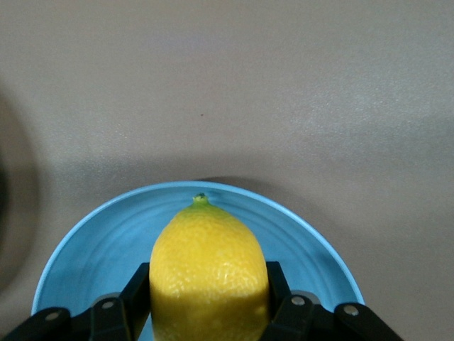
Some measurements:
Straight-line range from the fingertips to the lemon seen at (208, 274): 50mm.
